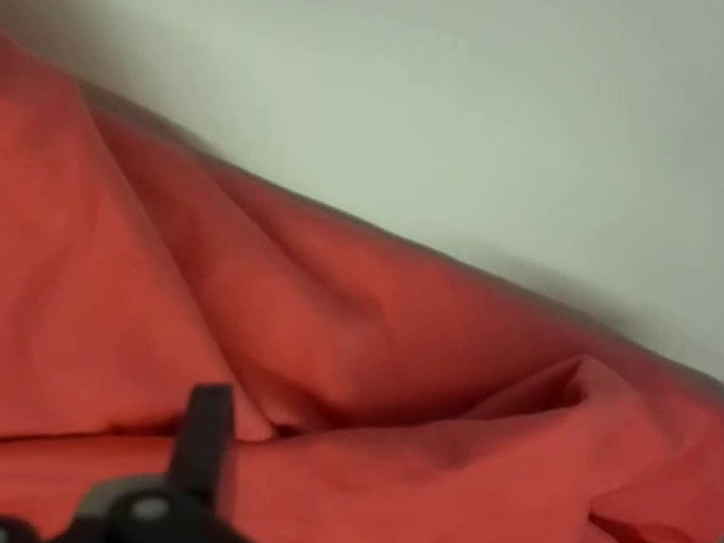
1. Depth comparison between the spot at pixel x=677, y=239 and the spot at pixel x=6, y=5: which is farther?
the spot at pixel x=677, y=239
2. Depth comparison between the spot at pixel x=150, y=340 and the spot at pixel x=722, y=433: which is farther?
the spot at pixel x=722, y=433
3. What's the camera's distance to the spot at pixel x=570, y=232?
approximately 13.5 in
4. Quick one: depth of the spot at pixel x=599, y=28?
approximately 12.2 in
